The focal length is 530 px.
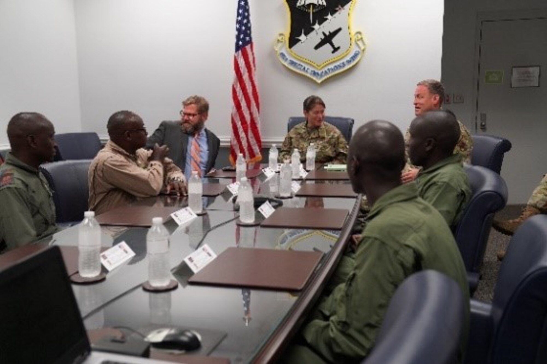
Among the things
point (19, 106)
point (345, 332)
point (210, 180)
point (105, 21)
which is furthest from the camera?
point (105, 21)

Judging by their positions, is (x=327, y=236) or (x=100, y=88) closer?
(x=327, y=236)

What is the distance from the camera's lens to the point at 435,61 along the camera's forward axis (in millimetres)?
5203

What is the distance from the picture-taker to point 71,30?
19.0 feet

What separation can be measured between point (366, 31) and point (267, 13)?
1.03m

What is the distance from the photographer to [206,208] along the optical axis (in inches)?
102

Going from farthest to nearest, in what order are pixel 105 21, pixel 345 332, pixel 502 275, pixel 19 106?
pixel 105 21, pixel 19 106, pixel 502 275, pixel 345 332

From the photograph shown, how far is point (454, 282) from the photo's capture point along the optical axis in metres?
0.85

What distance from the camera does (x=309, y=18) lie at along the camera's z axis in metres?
5.39

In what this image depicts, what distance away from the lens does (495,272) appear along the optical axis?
3930 millimetres

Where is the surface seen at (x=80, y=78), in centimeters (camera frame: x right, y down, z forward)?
(-217, -116, 593)

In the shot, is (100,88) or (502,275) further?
(100,88)

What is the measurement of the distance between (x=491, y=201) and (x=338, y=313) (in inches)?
46.3

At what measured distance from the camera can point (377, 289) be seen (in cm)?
124

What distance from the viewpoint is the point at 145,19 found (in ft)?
18.7

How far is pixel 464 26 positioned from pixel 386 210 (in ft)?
18.5

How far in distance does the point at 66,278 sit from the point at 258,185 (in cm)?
221

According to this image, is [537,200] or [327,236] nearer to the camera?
[327,236]

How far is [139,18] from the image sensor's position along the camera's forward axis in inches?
226

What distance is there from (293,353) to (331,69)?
439cm

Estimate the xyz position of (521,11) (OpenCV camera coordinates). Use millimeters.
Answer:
(2835, -1947, 6059)

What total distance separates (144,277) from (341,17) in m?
4.39

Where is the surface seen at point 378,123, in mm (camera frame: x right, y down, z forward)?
(314, -175, 1578)
